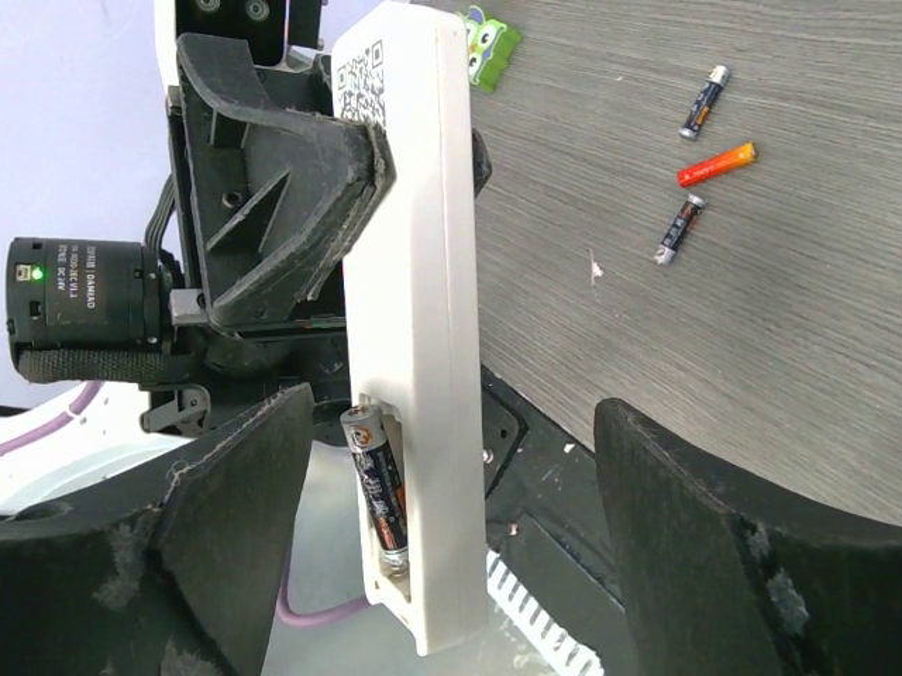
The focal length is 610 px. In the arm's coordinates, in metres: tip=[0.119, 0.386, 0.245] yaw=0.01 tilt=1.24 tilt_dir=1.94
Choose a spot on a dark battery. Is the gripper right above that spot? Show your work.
Dark battery: at (715, 85)
Going straight down, the gripper lands at: (450, 408)
Gap right in the picture ≈ -0.011 m, after correcting for the viewing angle (in raw pixels, the point is right of the landing spot)
Gap up in the picture ≈ 0.198 m
Picture right, in the arm's axes = (cos(yaw), sin(yaw)) = (cos(0.01), sin(0.01)) = (1.000, 0.010)
Picture up, in the arm's axes = (-sin(yaw), cos(yaw)) = (-0.010, 1.000)
Move = gap right × picture right + gap up × picture up = -0.011 × (1.000, 0.010) + 0.198 × (-0.010, 1.000) = (-0.013, 0.198) m
Goal = tip + move = (0.119, 0.386) + (-0.013, 0.198) = (0.106, 0.584) m
Length of the move = √((-0.013)² + 0.198²) = 0.198 m
Lined up (within 0.02 m)? 0.198 ≥ 0.02, so no
